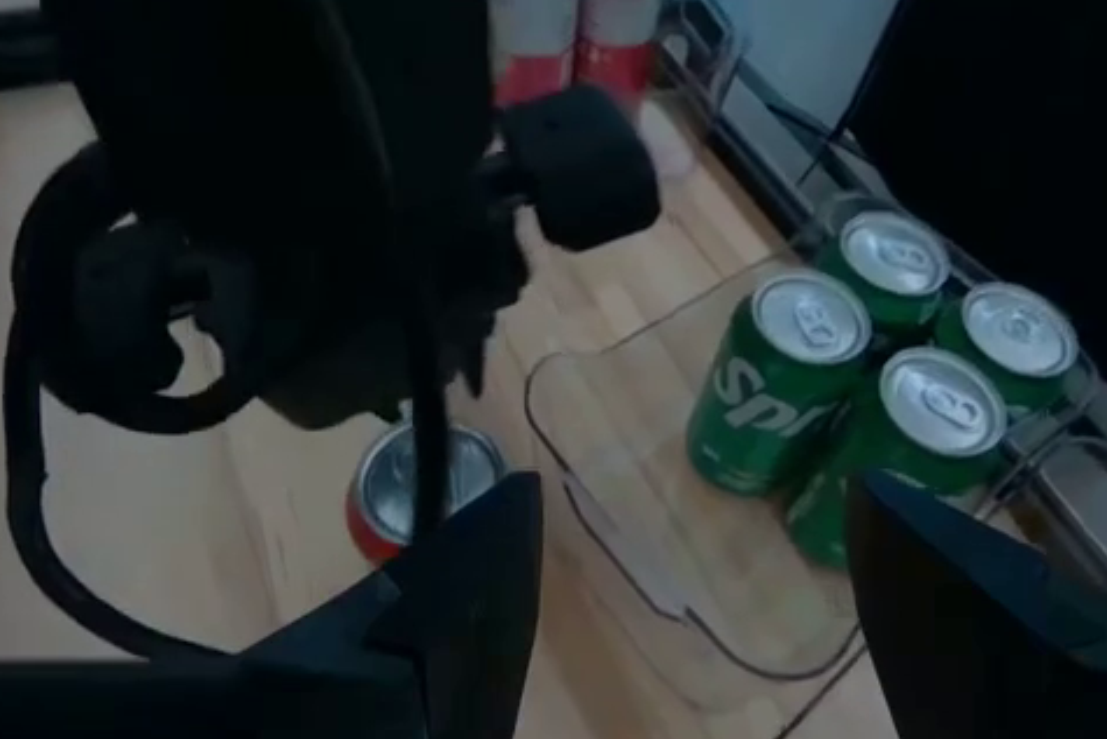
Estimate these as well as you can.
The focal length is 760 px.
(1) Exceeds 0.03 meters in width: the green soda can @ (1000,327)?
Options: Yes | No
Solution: Yes
